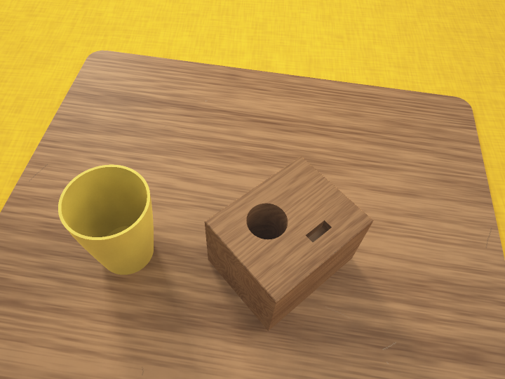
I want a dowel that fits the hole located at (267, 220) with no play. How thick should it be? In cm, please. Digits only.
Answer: 2.7
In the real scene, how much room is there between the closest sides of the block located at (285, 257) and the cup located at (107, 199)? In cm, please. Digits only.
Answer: 3.5
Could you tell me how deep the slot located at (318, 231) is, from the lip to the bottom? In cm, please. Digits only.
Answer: 0.9
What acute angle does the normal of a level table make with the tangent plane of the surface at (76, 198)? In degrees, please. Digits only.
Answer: 5
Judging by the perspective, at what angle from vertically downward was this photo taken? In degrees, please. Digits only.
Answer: 34
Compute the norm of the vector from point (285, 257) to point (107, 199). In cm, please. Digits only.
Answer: 13.3
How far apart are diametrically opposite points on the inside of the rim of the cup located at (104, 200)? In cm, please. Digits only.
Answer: 5.1
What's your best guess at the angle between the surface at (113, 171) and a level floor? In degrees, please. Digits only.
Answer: 87
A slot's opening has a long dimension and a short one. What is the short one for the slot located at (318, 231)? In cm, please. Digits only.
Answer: 0.7
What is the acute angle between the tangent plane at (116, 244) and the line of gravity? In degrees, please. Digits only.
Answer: 4
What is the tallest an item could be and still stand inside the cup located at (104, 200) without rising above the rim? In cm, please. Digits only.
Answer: 6.5
